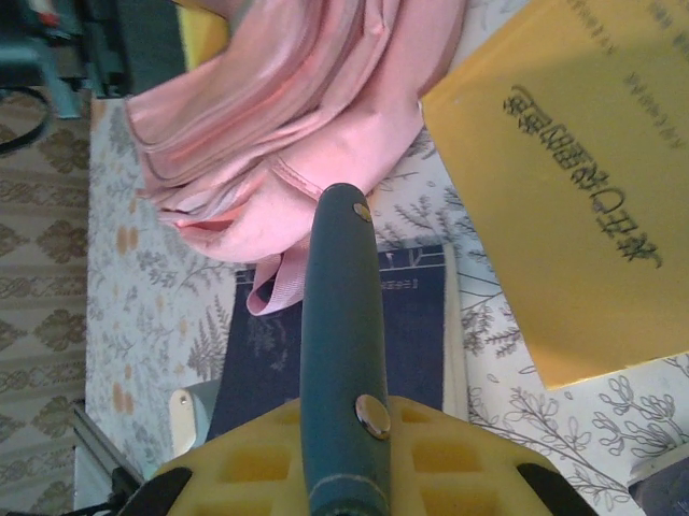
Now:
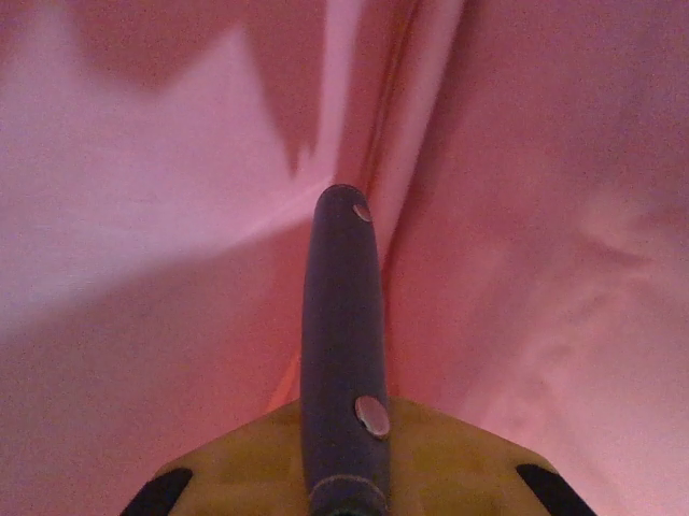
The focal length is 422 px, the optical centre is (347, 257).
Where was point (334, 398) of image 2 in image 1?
on the gripper
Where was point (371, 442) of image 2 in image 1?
on the gripper
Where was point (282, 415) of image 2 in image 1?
on the gripper
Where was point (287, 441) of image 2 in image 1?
on the gripper
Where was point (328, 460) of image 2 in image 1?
on the gripper
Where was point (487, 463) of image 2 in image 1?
on the gripper
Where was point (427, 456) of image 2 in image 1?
on the gripper
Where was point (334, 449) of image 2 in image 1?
on the gripper
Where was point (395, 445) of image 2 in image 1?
on the gripper
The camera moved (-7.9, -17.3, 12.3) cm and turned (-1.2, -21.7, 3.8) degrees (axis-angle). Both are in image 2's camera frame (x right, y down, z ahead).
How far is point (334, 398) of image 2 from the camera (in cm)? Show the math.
Match in image 1: it moves with the camera, so can't triangulate
Depth ≈ 6.7 cm
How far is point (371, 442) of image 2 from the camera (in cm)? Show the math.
Match in image 1: it moves with the camera, so can't triangulate
Depth ≈ 6.3 cm
